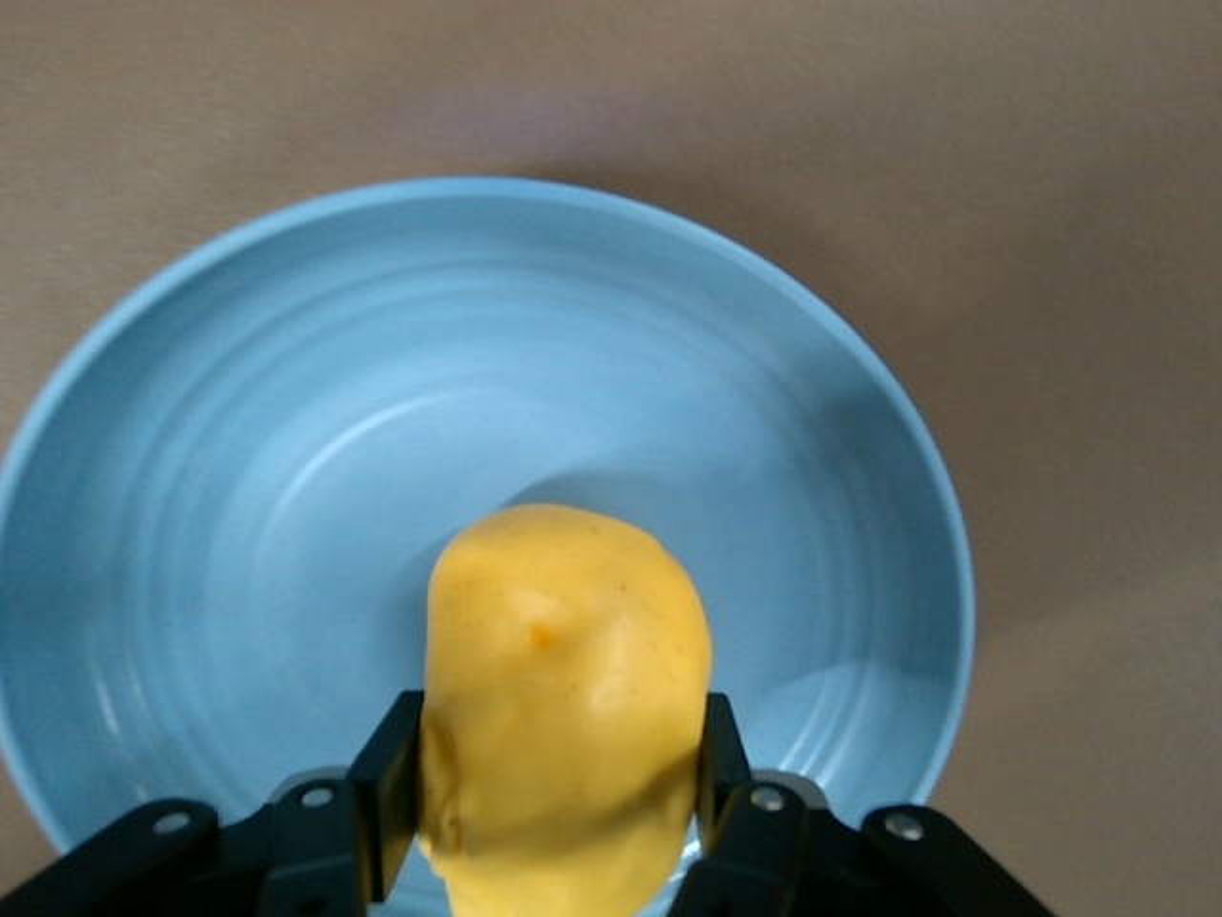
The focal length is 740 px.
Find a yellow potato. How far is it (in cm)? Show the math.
Location: (569, 648)
Endpoints: (425, 706), (701, 720)
Apparent span = sqrt((701 - 425)^2 + (720 - 706)^2) = 276 px
Physical span: about 5.0 cm
Depth = focal length * physical span / apparent span = 740 * 5.0 / 276 = 13.4 cm
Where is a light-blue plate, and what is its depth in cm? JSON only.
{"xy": [243, 472], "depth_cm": 15.6}
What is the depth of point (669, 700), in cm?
13.2
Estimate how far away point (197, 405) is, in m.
0.146
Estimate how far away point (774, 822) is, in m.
0.109
